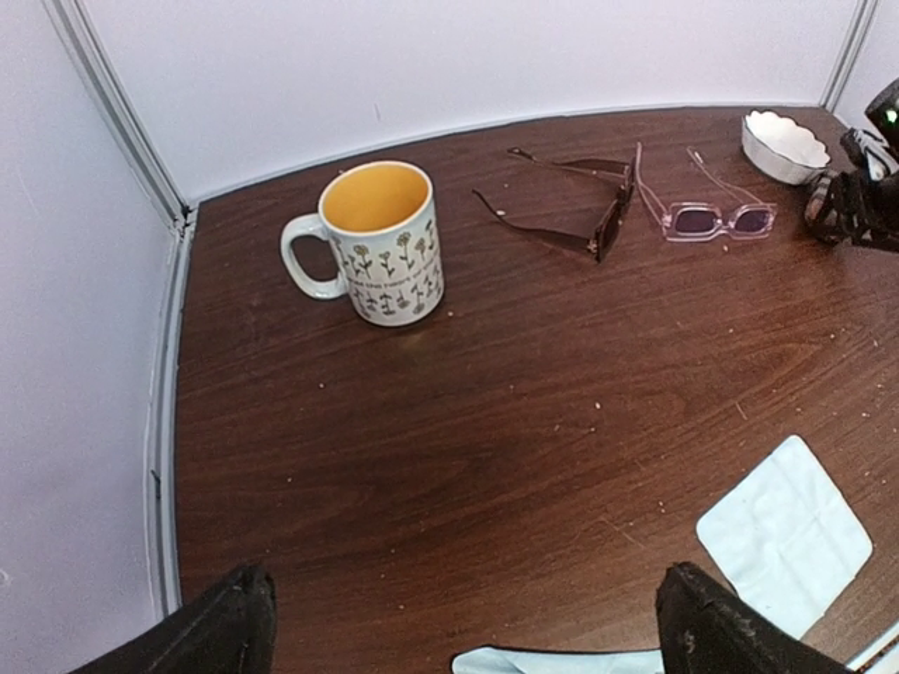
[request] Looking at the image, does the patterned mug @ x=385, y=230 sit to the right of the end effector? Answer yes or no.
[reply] no
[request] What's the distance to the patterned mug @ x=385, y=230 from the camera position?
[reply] 31.9 cm
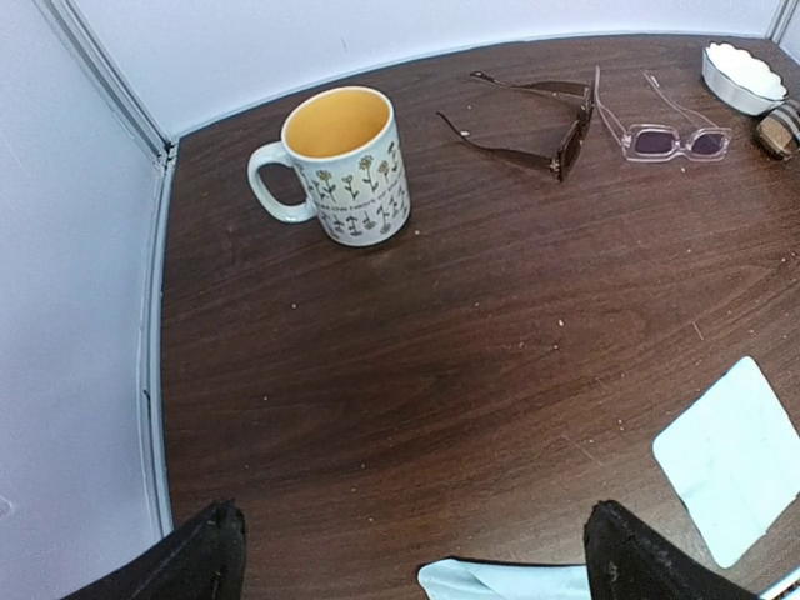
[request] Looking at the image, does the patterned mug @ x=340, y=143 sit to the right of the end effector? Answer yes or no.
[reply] no
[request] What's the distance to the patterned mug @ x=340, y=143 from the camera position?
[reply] 34.6 cm
